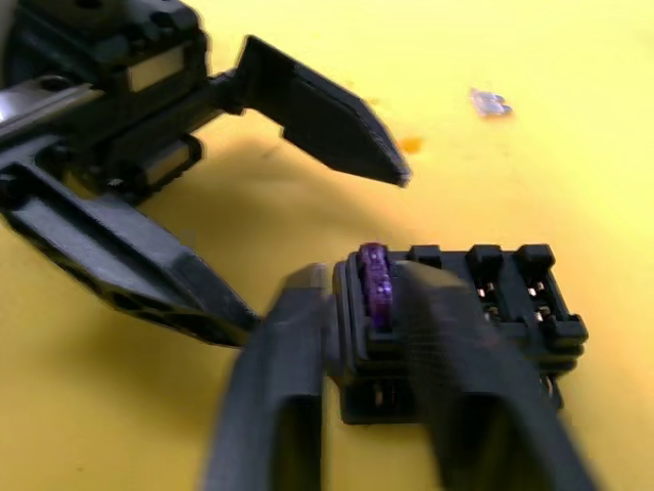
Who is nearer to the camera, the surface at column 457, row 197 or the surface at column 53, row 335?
the surface at column 53, row 335
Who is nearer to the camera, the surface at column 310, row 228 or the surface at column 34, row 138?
the surface at column 34, row 138
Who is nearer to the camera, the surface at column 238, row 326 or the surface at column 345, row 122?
the surface at column 238, row 326
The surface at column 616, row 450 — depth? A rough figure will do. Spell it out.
twelve centimetres
